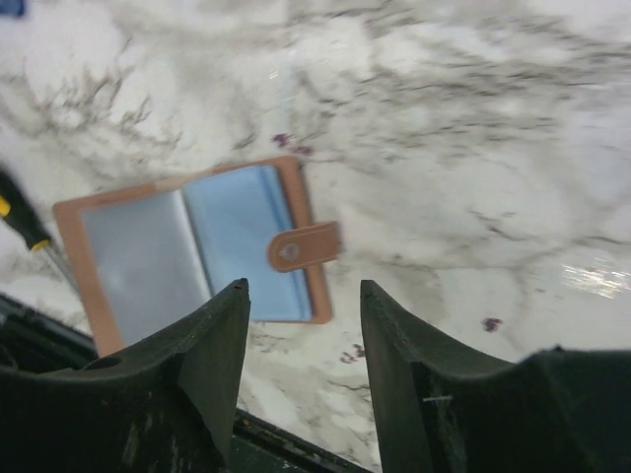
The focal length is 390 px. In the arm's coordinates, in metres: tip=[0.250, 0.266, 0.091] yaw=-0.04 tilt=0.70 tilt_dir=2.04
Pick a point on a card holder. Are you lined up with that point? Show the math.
Card holder: pixel (294, 253)
Going straight down, the gripper lands at: (362, 239)
Error right in the picture: about -0.027 m
Error up in the picture: about -0.002 m
Picture right, in the arm's axes = (cos(yaw), sin(yaw)) = (cos(-0.04), sin(-0.04)) = (0.999, -0.040)
Picture up, in the arm's axes = (-sin(yaw), cos(yaw)) = (0.040, 0.999)
Move = error right * picture right + error up * picture up = -0.027 * (0.999, -0.040) + (-0.002) * (0.040, 0.999) = (-0.027, -0.001) m
Target = tip + move = (0.250, 0.266) + (-0.027, -0.001) = (0.223, 0.265) m
Length of the move = sqrt((-0.027)^2 + (-0.001)^2) = 0.027 m
Lined up (within 0.02 m)? 0.027 >= 0.02, so no
